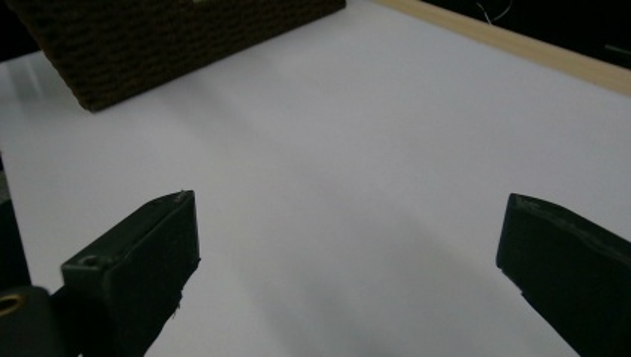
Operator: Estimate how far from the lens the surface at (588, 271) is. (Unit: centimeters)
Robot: It's roughly 6.6 cm from the lens.
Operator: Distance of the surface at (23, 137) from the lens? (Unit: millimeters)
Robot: Close to 324 mm.
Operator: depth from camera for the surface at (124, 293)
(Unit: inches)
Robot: Estimated at 2.3 in.
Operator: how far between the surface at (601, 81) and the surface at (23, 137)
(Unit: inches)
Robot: Around 23.6 in.
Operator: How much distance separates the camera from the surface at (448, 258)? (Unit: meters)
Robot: That's 0.216 m.
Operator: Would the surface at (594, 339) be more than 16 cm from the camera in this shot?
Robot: No
